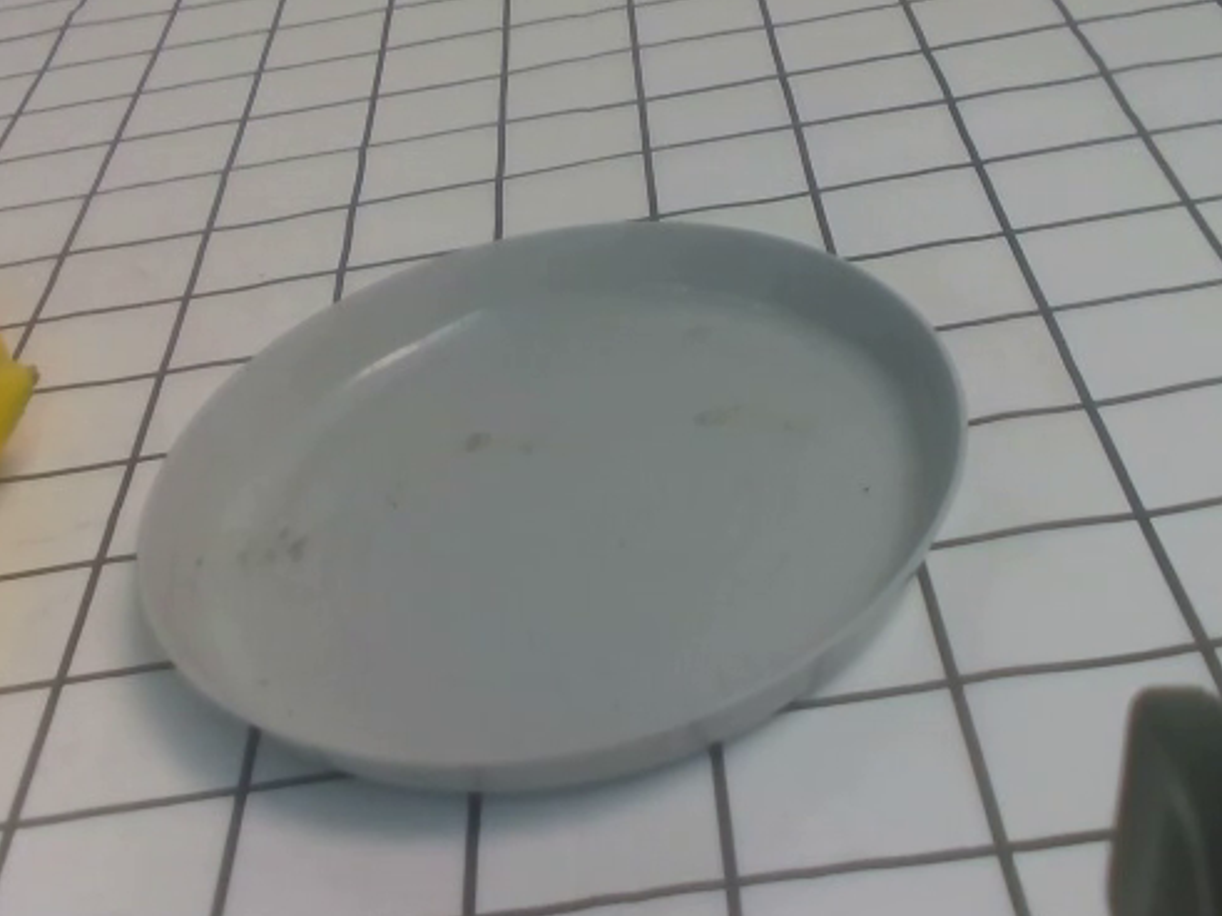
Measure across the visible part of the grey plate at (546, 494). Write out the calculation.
Physical size: about 18.7 cm
Edge pixels: (139, 599), (964, 422)
Size in pixels = sqrt((964 - 139)^2 + (599 - 422)^2) = 844 px
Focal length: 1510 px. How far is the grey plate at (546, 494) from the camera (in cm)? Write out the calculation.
Distance = focal length * physical size / size in pixels = 1510 * 18.7 / 844 = 33.5 cm
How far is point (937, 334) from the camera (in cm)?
38.9
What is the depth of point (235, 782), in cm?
31.2
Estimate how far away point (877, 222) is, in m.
0.43
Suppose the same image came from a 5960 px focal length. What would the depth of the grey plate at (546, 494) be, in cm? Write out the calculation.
Distance = focal length * physical size / size in pixels = 5960 * 18.7 / 844 = 132.1 cm
